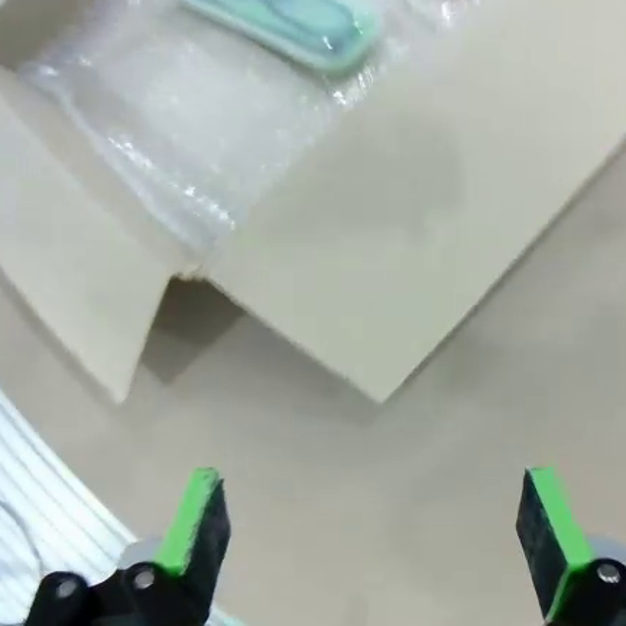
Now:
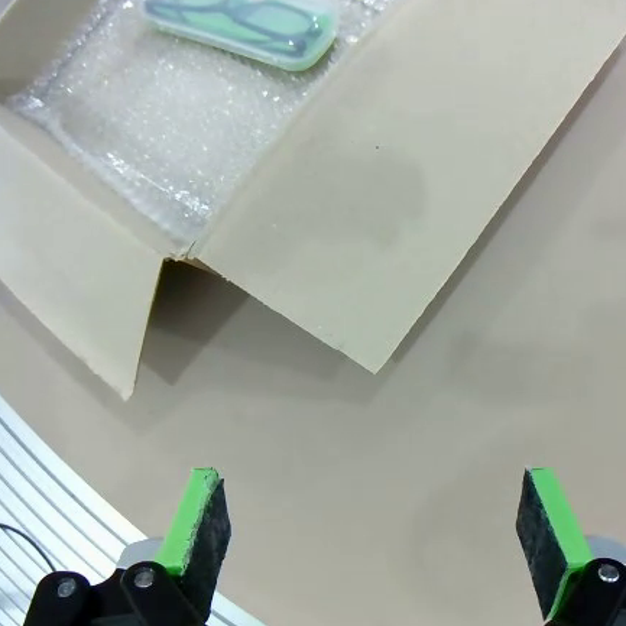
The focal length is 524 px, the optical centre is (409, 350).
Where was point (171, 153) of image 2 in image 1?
[187, 144]
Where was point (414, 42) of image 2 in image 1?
[462, 63]
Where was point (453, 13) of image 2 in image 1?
[507, 35]
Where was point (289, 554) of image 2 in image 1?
[273, 568]
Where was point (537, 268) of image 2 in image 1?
[556, 308]
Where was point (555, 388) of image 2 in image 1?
[560, 432]
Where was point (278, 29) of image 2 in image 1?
[314, 24]
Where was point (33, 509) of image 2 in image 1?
[15, 481]
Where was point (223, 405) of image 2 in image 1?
[219, 414]
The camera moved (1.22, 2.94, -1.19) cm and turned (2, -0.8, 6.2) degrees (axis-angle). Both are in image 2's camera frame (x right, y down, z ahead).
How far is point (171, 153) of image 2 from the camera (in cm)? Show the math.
Match in image 1: (187, 144)
Lens distortion: too large to triangulate
Estimated depth: about 32.4 cm
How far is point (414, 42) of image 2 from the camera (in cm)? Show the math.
Match in image 1: (462, 63)
Lens distortion: too large to triangulate
Estimated depth: about 25.3 cm
